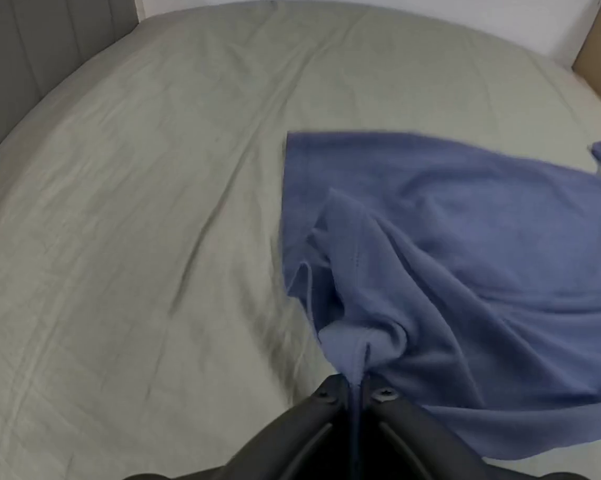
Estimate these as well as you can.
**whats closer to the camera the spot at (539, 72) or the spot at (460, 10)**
The spot at (539, 72)

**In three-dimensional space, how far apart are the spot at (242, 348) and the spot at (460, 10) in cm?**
105.2 cm

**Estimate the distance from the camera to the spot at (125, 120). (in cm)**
33.7 cm

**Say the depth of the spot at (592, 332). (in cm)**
15.7 cm

